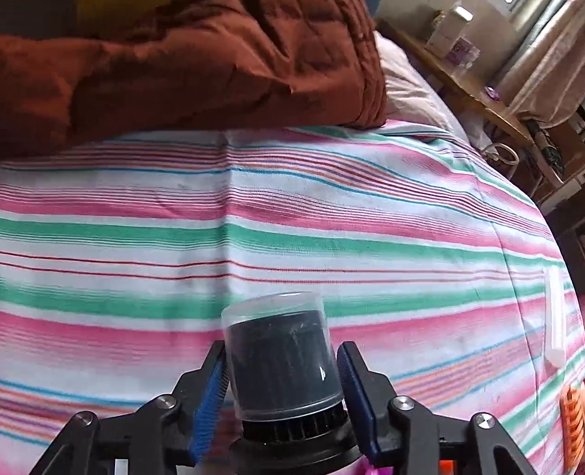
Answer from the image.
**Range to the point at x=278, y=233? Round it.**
19 cm

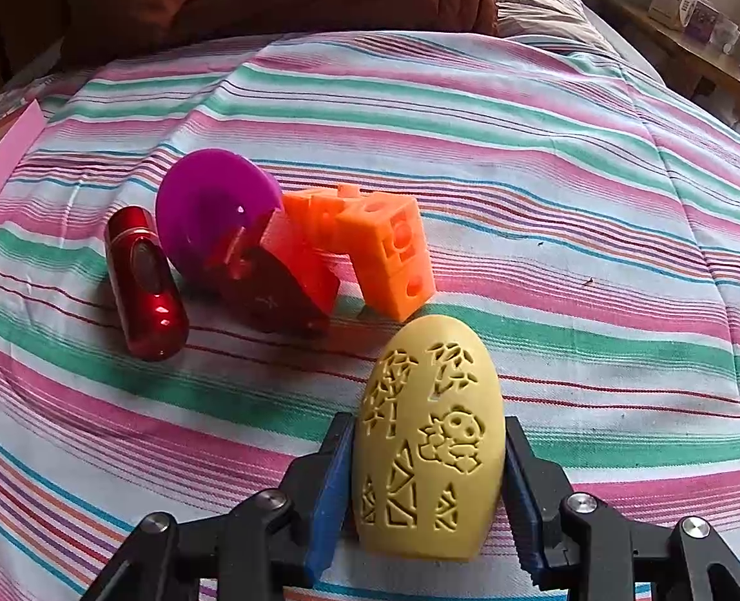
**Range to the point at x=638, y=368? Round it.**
13 cm

